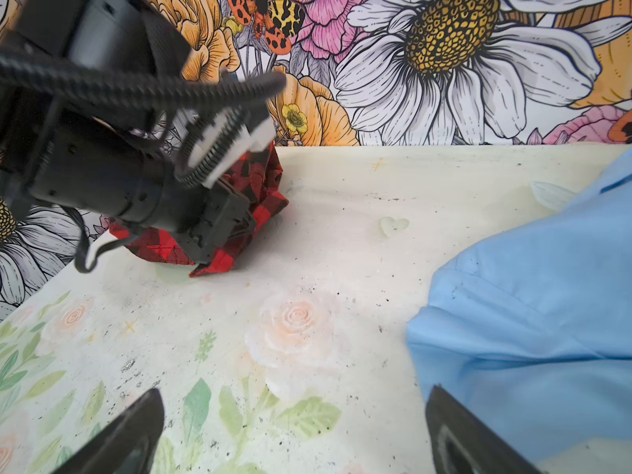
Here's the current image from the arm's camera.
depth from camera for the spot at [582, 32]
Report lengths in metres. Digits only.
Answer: 0.308
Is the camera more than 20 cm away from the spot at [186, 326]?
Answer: Yes.
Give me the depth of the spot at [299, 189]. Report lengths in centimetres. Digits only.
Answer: 44.8
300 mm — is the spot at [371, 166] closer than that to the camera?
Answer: No.
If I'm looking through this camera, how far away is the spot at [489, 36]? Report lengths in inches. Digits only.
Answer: 13.4
